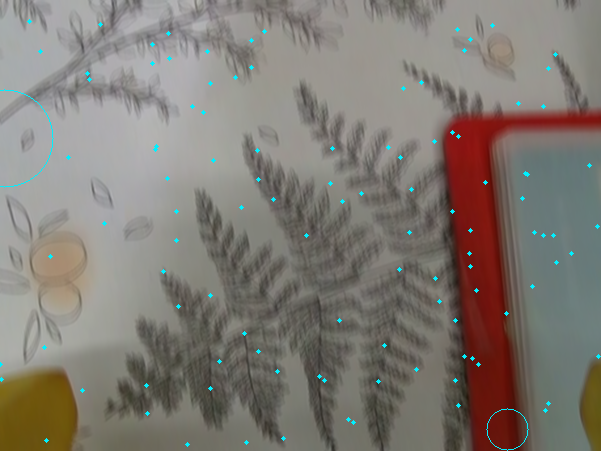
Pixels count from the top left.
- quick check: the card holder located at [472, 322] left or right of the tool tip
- Right
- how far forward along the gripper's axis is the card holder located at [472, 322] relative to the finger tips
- 3.0 cm
